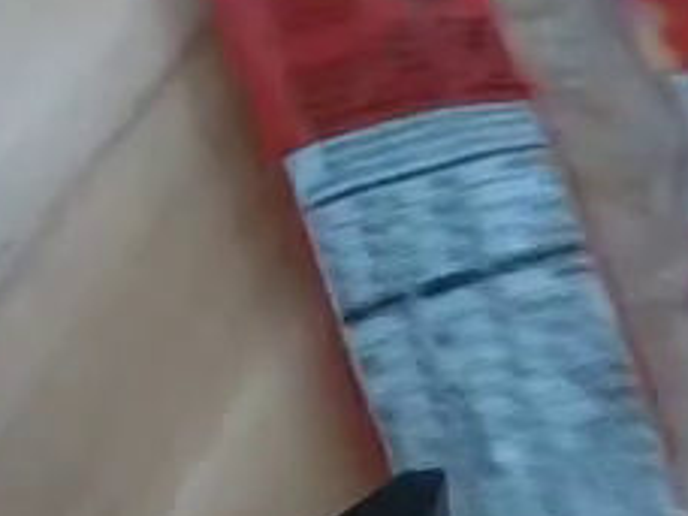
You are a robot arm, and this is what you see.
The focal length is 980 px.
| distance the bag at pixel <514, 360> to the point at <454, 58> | 2 inches |
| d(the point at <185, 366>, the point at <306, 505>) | 1 inch |
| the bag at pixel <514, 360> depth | 5 inches |
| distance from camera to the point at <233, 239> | 6 inches |
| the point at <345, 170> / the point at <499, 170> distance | 1 inch |
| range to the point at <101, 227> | 6 inches |
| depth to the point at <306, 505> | 6 inches |
